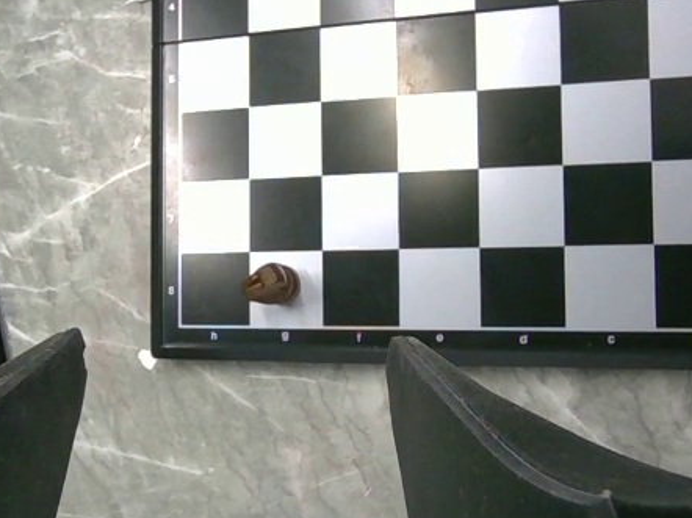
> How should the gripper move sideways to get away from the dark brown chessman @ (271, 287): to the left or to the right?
left
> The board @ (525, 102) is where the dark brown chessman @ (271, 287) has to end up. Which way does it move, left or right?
right
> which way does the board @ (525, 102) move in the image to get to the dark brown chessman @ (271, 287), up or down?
down
